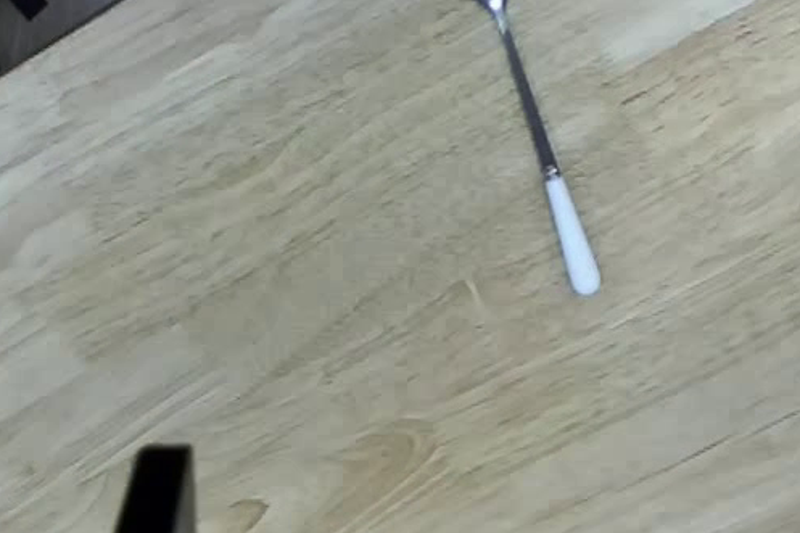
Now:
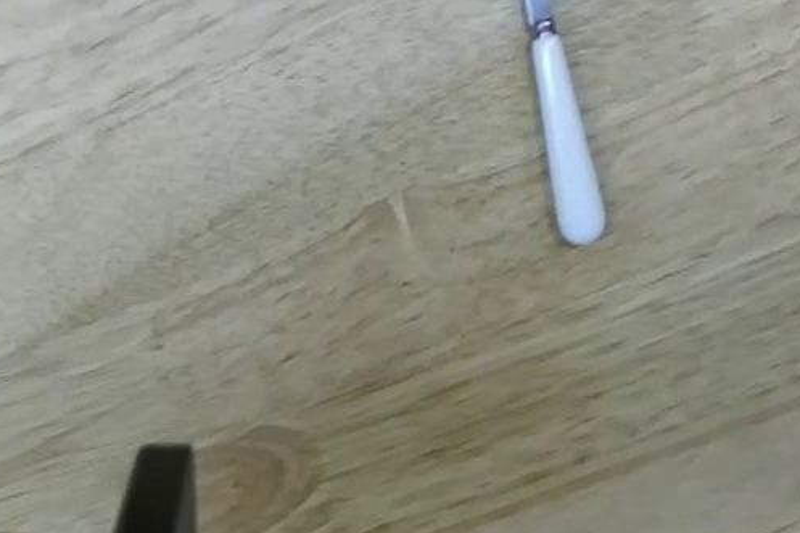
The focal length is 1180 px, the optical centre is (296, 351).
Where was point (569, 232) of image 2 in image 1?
[577, 286]
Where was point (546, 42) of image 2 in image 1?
[553, 179]
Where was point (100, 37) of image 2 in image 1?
[275, 209]
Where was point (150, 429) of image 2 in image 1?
[329, 431]
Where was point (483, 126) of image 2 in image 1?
[519, 230]
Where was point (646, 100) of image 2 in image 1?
[619, 202]
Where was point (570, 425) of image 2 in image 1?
[589, 395]
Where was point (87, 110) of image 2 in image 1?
[272, 252]
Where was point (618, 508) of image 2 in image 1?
[623, 438]
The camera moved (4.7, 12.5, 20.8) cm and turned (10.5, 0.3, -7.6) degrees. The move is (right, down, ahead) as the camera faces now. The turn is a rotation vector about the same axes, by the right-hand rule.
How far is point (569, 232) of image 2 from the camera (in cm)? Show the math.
Same point in image 1: (577, 286)
Lens distortion: small
Without the rotation = (577, 286) rotated by (-10.5, -0.3, 7.6) degrees = (565, 540)
Disparity in y = 540 - 232 = 308 px
Pixels from centre = 540 - 351 = 189 px
Depth = (focal length × move down - pixels from centre × move ahead) / disparity = (1180 × 12.5 - 189 × 20.8) / 308 = (14750 - 3931.2) / 308 = 10818.8 / 308 = 35.1 cm
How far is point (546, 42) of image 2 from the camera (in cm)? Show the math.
Same point in image 1: (553, 179)
Lens distortion: small
Without the rotation = (553, 179) rotated by (-10.5, -0.3, 7.6) degrees = (551, 431)
Disparity in y = 431 - 42 = 389 px
Pixels from centre = 431 - 351 = 80 px
Depth = (focal length × move down - pixels from centre × move ahead) / disparity = (1180 × 12.5 - 80 × 20.8) / 389 = (14750 - 1664) / 389 = 13086 / 389 = 33.6 cm
